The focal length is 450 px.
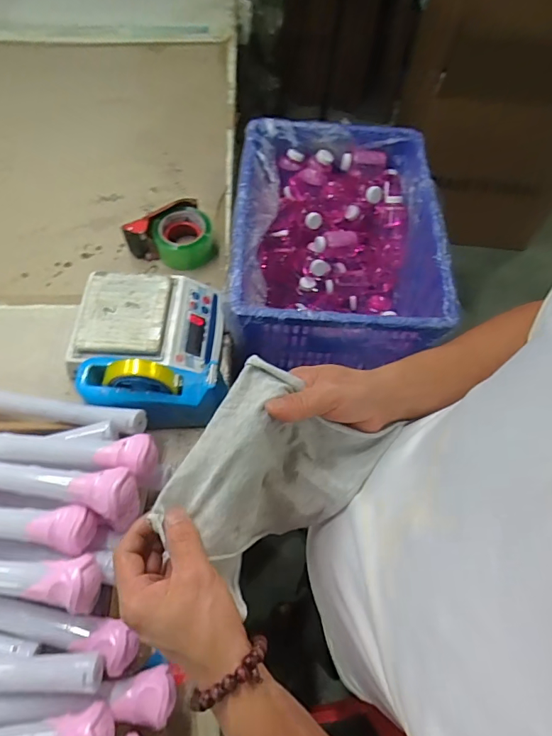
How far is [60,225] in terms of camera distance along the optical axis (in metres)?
0.859

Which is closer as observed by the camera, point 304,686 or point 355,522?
point 355,522

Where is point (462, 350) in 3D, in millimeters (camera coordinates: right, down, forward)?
(169, -16, 407)

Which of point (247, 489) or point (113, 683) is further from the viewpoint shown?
point (113, 683)

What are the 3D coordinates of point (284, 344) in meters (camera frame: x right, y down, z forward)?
(0.015, -0.039, 0.757)

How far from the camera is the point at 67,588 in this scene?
449 mm

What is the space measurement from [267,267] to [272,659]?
3.222 ft

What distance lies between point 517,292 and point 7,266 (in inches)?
74.66

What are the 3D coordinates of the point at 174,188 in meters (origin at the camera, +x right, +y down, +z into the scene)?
(-0.212, -0.378, 0.946)

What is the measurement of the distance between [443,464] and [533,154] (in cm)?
165.0

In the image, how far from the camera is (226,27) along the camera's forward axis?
4.211 feet

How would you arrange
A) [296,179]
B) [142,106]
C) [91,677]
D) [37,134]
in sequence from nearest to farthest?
[91,677]
[296,179]
[37,134]
[142,106]

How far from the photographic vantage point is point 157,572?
0.339m

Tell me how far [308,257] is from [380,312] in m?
0.193

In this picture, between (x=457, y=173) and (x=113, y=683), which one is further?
(x=457, y=173)

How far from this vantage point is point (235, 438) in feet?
1.134

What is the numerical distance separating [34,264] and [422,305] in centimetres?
70.4

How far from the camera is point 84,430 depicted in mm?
551

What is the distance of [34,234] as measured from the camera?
2.820 feet

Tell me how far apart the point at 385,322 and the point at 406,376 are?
1.020ft

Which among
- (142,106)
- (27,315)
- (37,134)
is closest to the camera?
(27,315)

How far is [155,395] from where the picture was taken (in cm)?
61.9

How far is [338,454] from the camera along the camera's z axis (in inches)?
15.47
